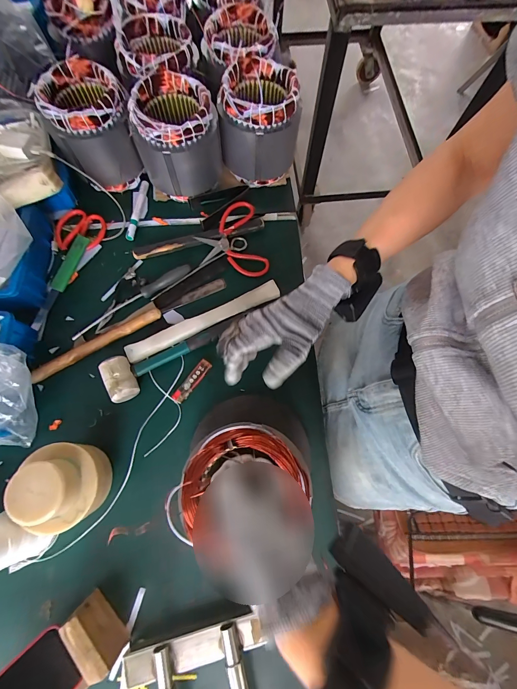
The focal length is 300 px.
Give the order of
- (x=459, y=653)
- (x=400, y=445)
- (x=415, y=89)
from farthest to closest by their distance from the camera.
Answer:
(x=415, y=89), (x=459, y=653), (x=400, y=445)

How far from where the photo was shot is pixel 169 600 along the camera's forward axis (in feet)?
1.431

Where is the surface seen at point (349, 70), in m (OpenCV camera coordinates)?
(0.562, -1.688, 1.833)

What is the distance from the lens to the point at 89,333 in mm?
538

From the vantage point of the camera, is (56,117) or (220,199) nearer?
(56,117)

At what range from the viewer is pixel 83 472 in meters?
0.412

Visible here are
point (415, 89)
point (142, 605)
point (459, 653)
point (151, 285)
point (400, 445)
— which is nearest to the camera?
point (400, 445)

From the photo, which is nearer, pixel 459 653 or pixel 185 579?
pixel 185 579

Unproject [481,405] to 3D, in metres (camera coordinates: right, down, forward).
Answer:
(0.180, 0.049, 0.239)

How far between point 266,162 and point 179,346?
40.4 cm

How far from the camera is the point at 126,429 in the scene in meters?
0.508

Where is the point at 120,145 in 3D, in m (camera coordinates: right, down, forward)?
(-0.250, -0.358, 0.536)

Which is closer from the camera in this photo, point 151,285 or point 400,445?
point 400,445

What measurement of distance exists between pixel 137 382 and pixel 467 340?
46.5 centimetres

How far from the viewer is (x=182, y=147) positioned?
0.502 meters

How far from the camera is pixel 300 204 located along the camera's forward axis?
1331mm

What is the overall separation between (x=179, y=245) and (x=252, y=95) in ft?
1.076

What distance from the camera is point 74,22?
555 mm

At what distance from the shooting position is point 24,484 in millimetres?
361

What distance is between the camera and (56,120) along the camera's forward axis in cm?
47.3

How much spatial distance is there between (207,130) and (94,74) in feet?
0.696

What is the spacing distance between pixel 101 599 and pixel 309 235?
1.399m

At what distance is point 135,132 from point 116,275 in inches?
9.80
